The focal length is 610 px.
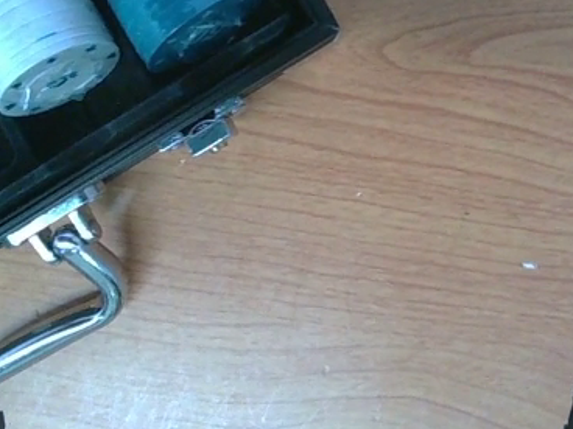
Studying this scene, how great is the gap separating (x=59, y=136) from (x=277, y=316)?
0.091 metres

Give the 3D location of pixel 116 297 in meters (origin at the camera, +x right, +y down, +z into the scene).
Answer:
(-0.056, 0.027, 0.201)

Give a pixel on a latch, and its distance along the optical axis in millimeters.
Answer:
(209, 131), 170 millimeters

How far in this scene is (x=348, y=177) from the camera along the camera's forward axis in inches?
7.70

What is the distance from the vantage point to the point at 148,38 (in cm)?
15.5

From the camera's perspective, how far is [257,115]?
0.642 feet

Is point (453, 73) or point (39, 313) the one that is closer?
point (453, 73)

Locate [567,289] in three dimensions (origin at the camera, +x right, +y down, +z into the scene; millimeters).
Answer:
(88, 23, 193)

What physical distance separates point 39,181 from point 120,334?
6.9 cm

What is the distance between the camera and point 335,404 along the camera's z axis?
0.208 m

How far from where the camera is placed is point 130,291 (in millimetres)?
211

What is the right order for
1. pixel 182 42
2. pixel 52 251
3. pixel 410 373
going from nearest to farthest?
pixel 182 42
pixel 52 251
pixel 410 373

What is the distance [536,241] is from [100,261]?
136 millimetres

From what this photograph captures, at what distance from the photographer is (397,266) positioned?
0.651ft

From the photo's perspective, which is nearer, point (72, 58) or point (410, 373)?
point (72, 58)

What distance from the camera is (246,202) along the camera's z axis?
201mm

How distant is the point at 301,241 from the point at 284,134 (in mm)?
35

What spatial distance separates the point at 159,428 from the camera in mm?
217
